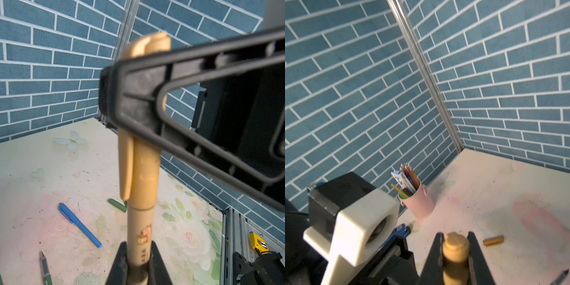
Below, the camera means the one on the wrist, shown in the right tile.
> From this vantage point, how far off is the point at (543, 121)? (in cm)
around 42.9 cm
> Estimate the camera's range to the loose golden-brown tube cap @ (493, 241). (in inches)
around 16.0 in
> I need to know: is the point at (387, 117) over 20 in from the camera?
yes
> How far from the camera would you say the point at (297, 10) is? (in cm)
around 51.2 cm
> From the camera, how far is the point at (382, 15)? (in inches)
around 24.4 in
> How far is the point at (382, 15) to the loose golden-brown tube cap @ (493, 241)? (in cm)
around 78.3 cm
